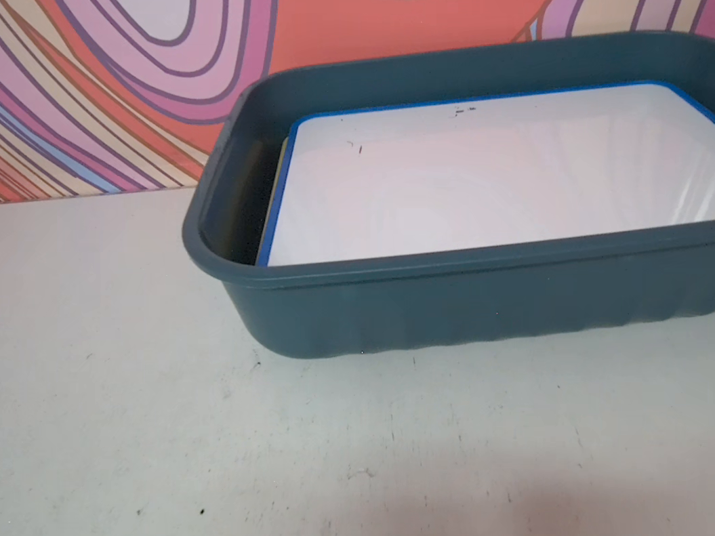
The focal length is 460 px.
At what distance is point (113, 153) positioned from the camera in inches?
17.62

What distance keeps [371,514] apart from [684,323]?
7.51 inches

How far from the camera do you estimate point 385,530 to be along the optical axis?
175 mm

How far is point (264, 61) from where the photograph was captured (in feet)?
1.30

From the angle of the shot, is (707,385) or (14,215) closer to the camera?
(707,385)

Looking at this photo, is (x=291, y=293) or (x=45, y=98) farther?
(x=45, y=98)

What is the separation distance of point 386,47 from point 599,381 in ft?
0.96

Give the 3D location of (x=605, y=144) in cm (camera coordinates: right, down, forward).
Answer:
(17.3, -7.9, 30.8)

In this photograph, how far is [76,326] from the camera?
0.30 meters

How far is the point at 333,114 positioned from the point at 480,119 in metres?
0.12

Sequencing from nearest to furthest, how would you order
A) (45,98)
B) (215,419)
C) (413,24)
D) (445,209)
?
(215,419), (445,209), (413,24), (45,98)

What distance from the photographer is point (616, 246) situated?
177 millimetres

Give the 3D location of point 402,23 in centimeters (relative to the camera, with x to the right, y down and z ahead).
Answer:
(3.8, -17.8, 37.5)

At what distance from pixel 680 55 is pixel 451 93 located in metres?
0.18

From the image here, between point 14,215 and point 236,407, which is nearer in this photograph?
point 236,407

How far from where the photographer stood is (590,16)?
1.181 feet

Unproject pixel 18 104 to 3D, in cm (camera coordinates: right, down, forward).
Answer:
(-28.1, -12.6, 43.0)

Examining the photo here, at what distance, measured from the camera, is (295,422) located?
220 millimetres

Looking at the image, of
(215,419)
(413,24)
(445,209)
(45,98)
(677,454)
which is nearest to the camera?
(677,454)

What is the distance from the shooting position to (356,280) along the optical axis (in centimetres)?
18.9

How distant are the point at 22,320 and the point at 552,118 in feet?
1.26

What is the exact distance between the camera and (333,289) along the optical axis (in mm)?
197

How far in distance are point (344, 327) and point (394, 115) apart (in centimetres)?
21.2
